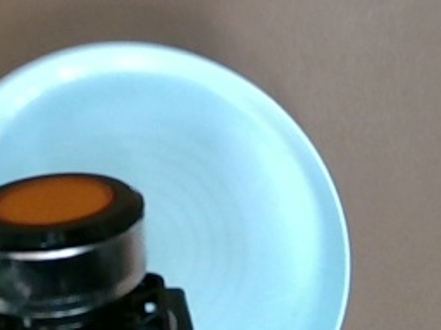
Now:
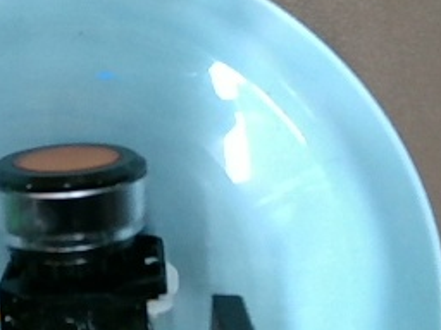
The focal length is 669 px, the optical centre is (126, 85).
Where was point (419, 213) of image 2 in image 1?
[327, 177]
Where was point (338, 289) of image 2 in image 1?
[292, 224]
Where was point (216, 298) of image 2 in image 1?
on the gripper
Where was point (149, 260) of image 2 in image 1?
moved
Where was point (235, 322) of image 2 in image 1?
on the gripper
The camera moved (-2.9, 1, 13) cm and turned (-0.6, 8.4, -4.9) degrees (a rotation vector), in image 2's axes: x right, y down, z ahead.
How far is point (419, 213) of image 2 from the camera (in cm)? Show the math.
Same point in image 1: (327, 177)
Lens distortion: small
Without the rotation = (327, 177) rotated by (0.6, -8.4, 4.9) degrees = (216, 179)
Shift in x = 216 - 419 = -203 px
Pixels from centre = 216 - 126 = 90 px
Depth = (focal length * move right - pixels from centre * move ahead) / shift = (669 * (-2.9) - 90 * 13) / (-203) = (-1940.1 - 1170) / (-203) = -3110.1 / (-203) = 15.3 cm
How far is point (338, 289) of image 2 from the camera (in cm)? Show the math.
Same point in image 1: (292, 224)
Lens distortion: small
Without the rotation = (292, 224) rotated by (0.6, -8.4, 4.9) degrees = (179, 223)
Shift in x = 179 - 338 = -159 px
Pixels from centre = 179 - 126 = 53 px
Depth = (focal length * move right - pixels from centre * move ahead) / shift = (669 * (-2.9) - 53 * 13) / (-159) = (-1940.1 - 689) / (-159) = -2629.1 / (-159) = 16.5 cm
